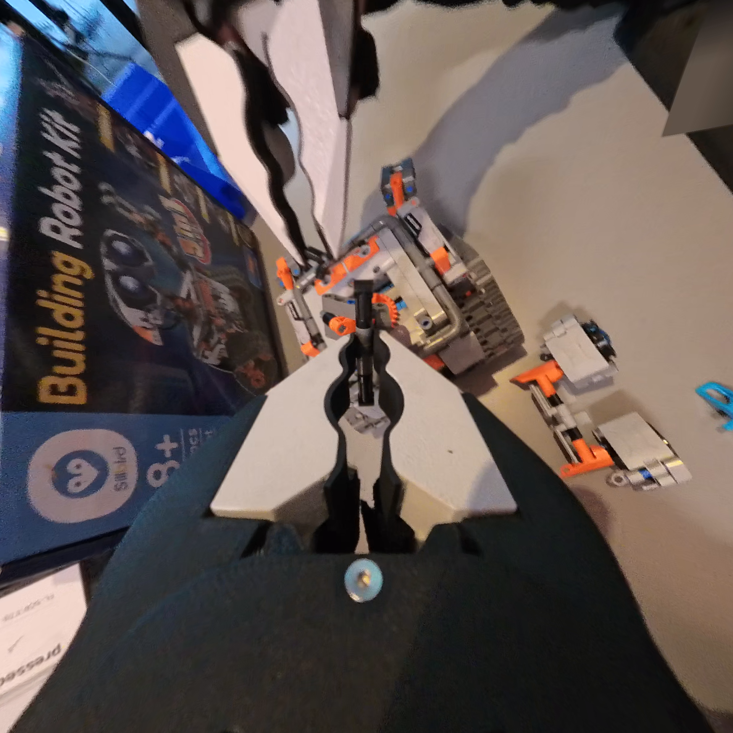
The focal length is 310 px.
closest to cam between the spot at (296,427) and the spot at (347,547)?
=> spot at (296,427)
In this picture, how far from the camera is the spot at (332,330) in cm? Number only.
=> 17.2
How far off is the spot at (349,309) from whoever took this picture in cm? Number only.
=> 15.5
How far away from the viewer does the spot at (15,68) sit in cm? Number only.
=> 18.6
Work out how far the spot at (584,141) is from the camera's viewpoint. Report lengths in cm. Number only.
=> 26.6
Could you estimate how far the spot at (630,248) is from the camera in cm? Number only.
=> 24.2
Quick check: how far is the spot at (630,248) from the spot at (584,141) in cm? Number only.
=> 10.7
